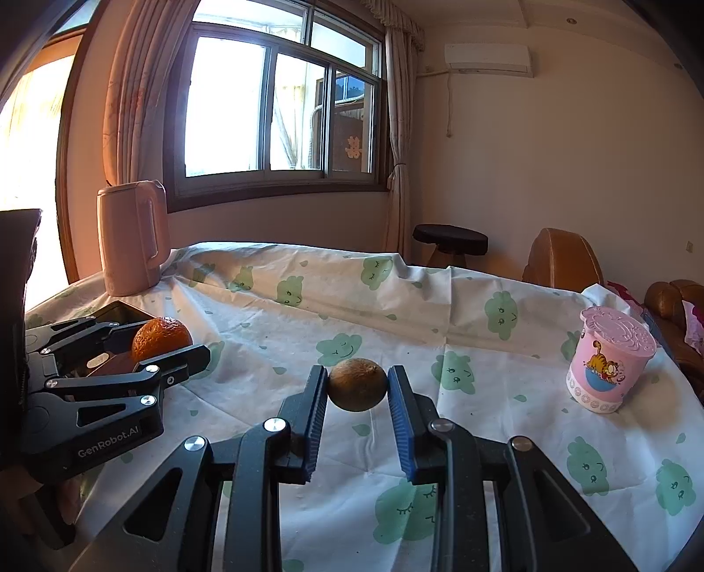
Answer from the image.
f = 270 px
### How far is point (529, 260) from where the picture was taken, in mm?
Roughly 1613 millimetres from the viewpoint.

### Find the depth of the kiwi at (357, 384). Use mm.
The camera is 110 millimetres from the kiwi at (357, 384).

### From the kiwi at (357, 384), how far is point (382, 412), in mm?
Somewhere around 112 millimetres.

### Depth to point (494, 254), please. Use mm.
Maybe 2132 millimetres.

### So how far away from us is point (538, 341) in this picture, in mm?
273 millimetres or so.

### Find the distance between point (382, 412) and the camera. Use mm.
Its depth is about 205 millimetres.

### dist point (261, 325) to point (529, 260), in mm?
Around 1904 millimetres.

